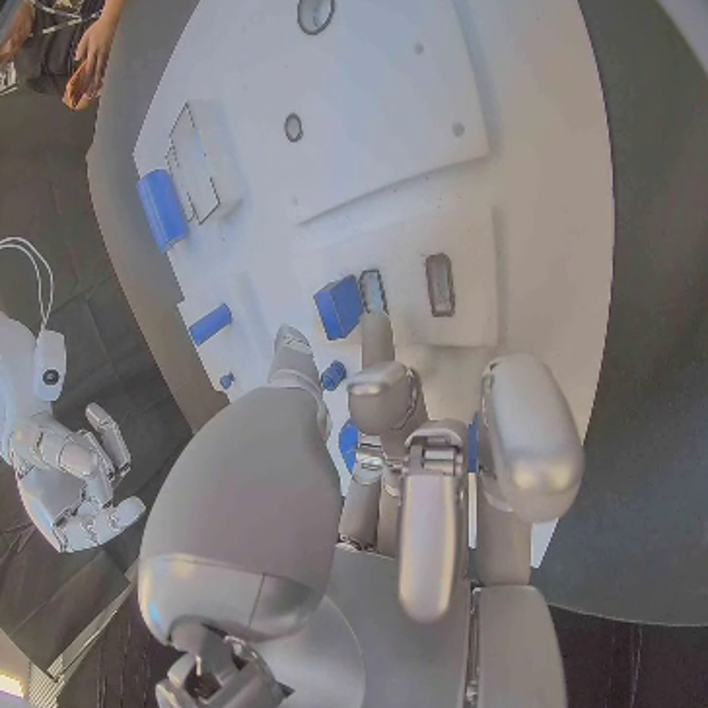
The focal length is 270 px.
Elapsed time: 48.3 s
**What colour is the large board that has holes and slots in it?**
The board is white or pale grey.

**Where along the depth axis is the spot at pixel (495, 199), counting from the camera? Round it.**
0.10 metres

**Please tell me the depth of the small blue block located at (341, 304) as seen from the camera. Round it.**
0.13 metres

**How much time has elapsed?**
48.3 seconds

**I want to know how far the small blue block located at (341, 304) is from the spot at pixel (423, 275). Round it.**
0.04 metres

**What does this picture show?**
A grey robotic hand reaches over a pale board with holes and slots, with several blue pieces lying on it and another robotic hand off to the left.

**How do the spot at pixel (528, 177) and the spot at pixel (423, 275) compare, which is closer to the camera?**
The spot at pixel (528, 177)

